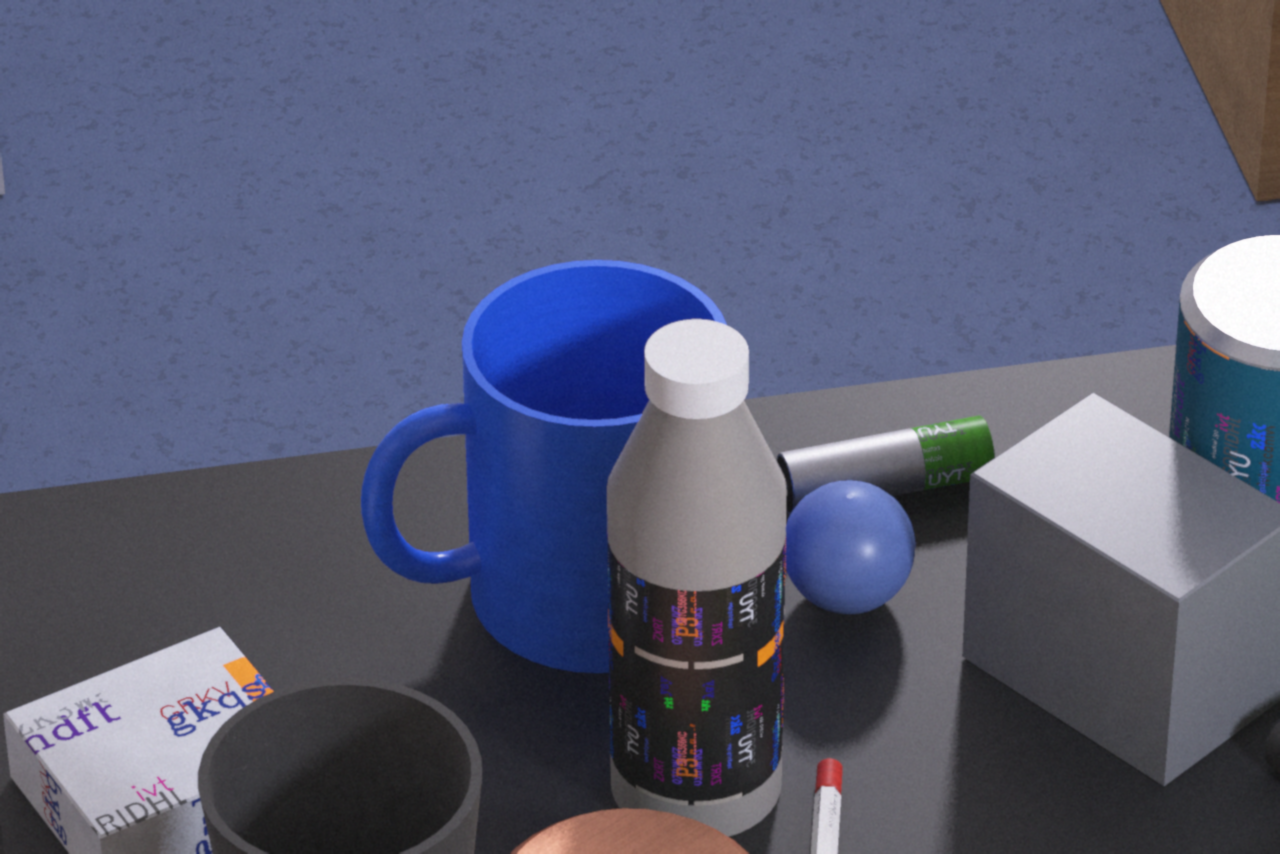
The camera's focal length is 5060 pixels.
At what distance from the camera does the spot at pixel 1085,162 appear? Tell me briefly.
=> Around 3.37 m.
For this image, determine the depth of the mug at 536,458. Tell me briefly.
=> The mug at 536,458 sits about 1.56 m away.
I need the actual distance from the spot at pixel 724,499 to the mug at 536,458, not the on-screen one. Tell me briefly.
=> About 0.10 m apart.
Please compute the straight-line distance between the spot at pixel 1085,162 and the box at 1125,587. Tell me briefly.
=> 1.85 m
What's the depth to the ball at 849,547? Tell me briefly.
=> Close to 1.61 m.
